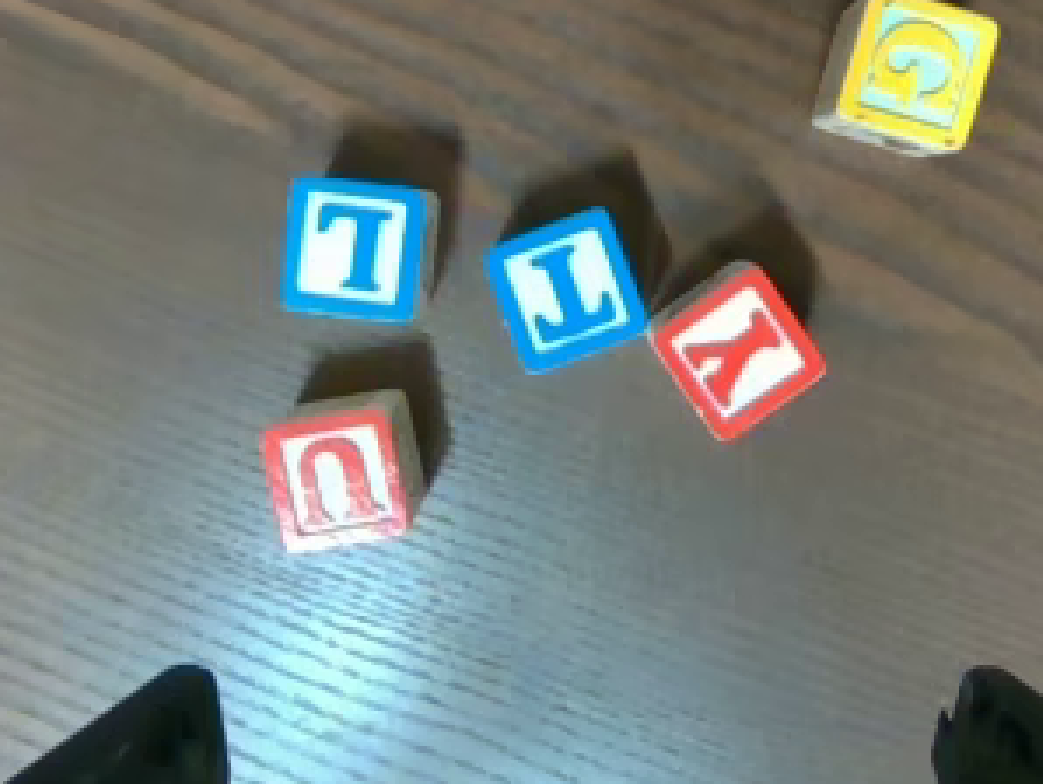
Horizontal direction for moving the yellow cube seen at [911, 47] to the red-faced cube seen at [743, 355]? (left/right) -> left
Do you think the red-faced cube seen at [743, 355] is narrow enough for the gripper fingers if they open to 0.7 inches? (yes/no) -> No
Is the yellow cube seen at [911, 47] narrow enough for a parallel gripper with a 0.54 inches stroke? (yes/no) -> No
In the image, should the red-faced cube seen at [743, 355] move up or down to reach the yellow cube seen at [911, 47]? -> up
